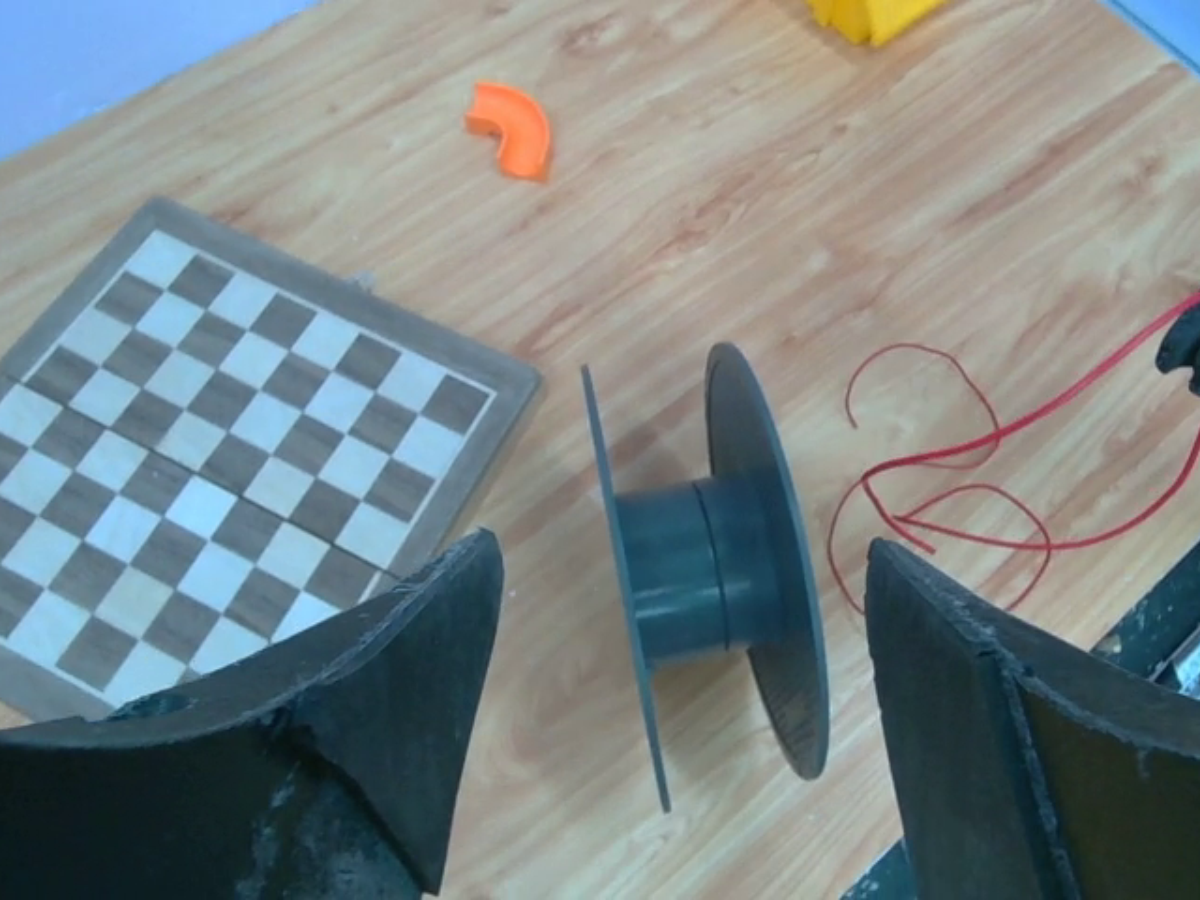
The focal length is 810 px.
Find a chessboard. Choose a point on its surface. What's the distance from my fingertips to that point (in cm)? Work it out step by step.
Where the fingertips would meet: pixel (680, 552), depth ≈ 14.9 cm
Chessboard: pixel (212, 458), depth ≈ 45.8 cm
Forward = object depth - fingertip depth = 45.8 - 14.9 = 30.9 cm
Right of the fingertips ≈ -26.9 cm
Down from the fingertips ≈ -1.7 cm
Total distance = √(forward² + right² + down²) = √(30.9² + (-26.9)² + (-1.7)²) = 41.0 cm
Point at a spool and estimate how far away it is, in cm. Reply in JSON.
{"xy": [709, 533], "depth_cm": 33.9}
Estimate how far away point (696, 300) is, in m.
0.537
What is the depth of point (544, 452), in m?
0.495
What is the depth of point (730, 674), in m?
0.455
